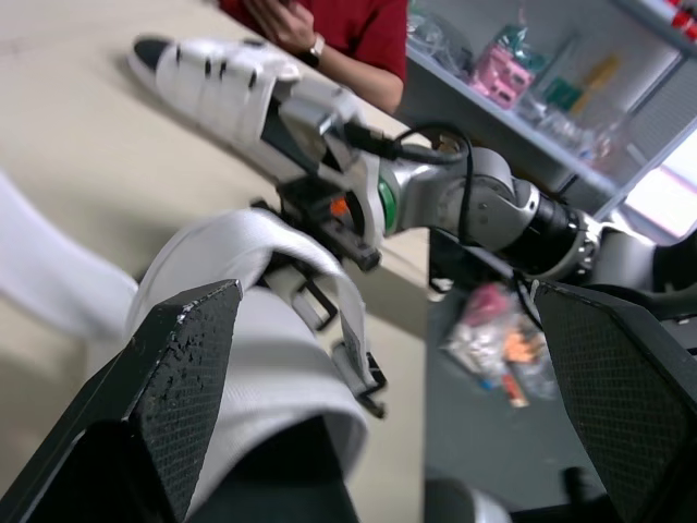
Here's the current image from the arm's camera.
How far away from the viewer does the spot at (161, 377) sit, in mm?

64 mm

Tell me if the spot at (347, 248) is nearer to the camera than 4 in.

no

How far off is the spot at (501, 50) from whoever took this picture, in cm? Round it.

140 cm

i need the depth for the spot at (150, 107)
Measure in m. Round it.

0.37 m

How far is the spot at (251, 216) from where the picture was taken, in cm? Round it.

17 cm

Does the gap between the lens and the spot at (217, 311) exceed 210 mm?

no

